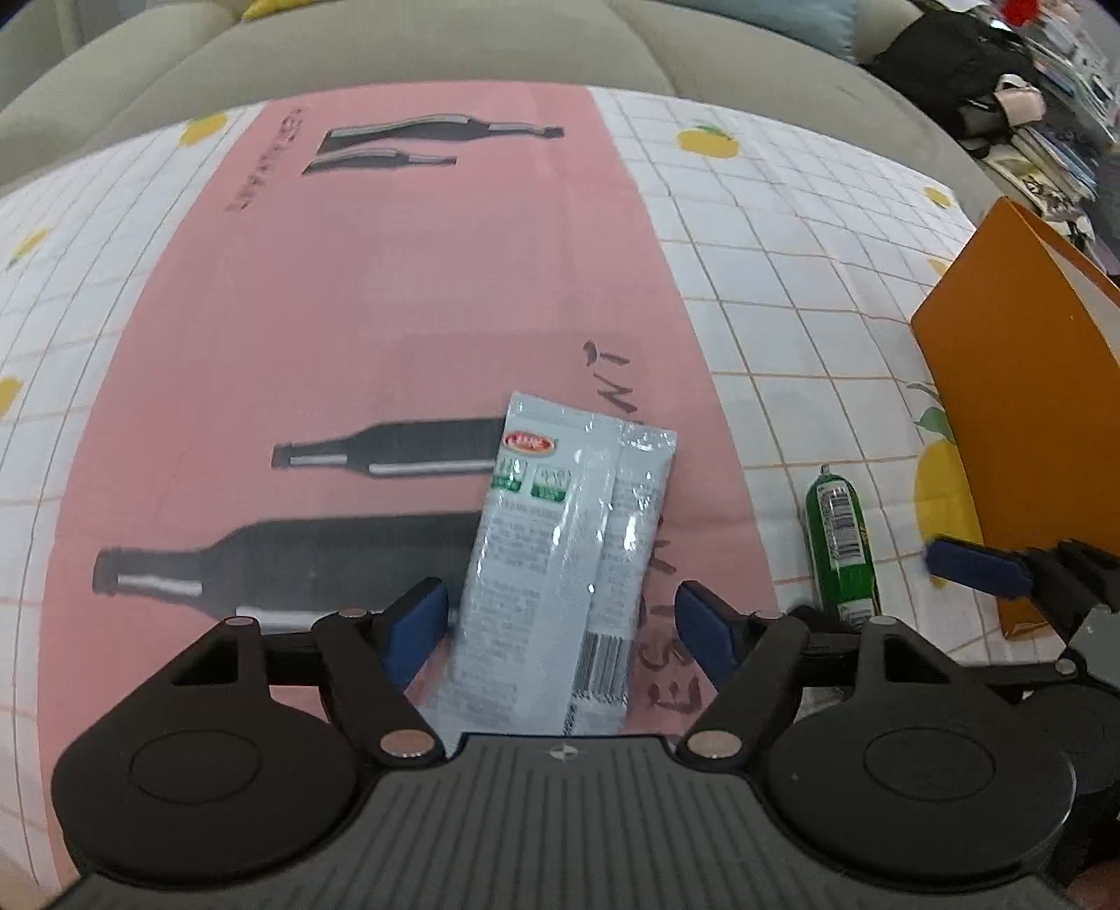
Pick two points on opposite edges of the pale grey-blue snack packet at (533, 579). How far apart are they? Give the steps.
Real size ≈ 5.1 cm
Edges: (469, 563), (637, 605)
Size in the image = √((637 - 469)² + (605 - 563)²) = 173 px
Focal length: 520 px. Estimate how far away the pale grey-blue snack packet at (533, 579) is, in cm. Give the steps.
Distance = focal length · real size / size in the image = 520 · 5.1 / 173 = 15.3 cm
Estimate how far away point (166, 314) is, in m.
0.199
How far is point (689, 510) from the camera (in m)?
0.187
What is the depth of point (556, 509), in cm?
15.8
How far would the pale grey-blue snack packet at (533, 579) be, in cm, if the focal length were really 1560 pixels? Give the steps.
Distance = focal length · real size / size in the image = 1560 · 5.1 / 173 = 46.0 cm
